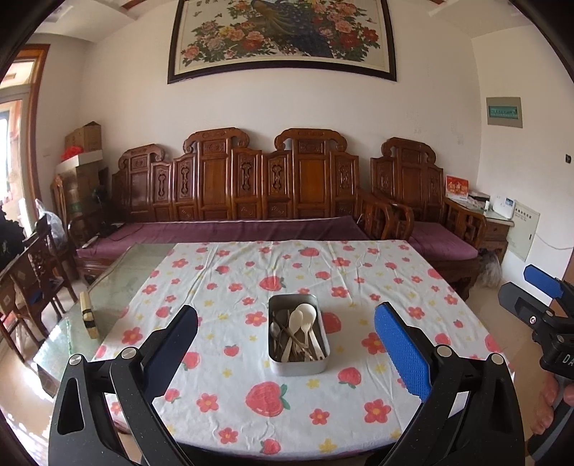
How far from the camera would you say point column 229, row 65 is? Roughly is fine. 1.2 m
distance camera point column 309, row 364
Roughly is fine. 0.4 m
What distance separates point column 448, row 170 from the camera? Roughly is fine. 1.5 m
Estimate the camera's range to point column 174, row 225. Roughly is fine. 1.5 m
Can you tell how far point column 422, row 113 is from the camera? Roughly is fine. 1.3 m
